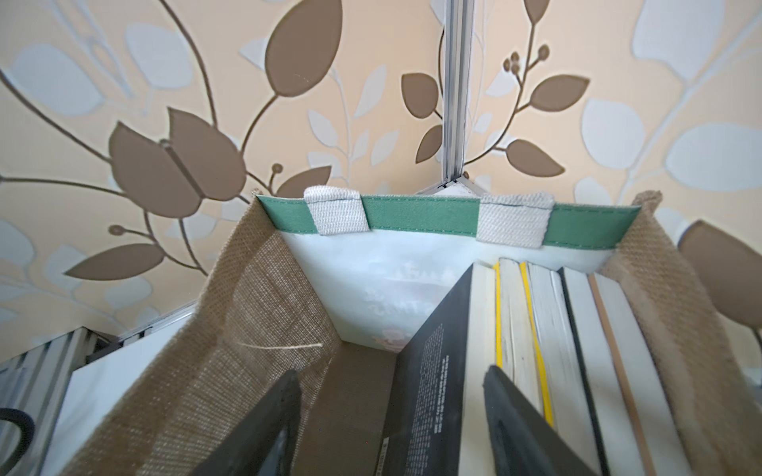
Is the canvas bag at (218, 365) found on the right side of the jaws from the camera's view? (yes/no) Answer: No.
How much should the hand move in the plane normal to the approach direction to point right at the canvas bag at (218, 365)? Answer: Move the gripper 106 mm to the left and 55 mm down.
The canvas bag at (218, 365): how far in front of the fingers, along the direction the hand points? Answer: 51 mm ahead.
